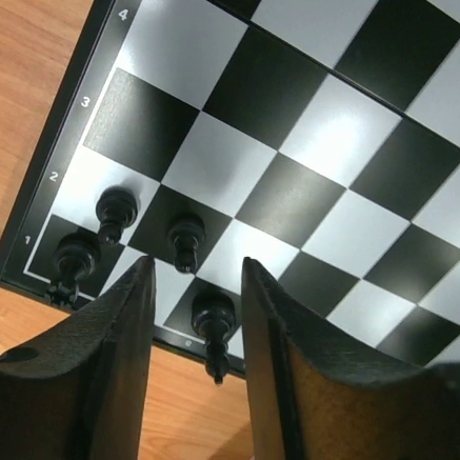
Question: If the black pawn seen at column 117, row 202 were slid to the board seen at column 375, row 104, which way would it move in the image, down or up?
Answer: Up

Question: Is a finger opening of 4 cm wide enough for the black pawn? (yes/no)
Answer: Yes

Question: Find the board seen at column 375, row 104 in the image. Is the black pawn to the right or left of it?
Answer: Left

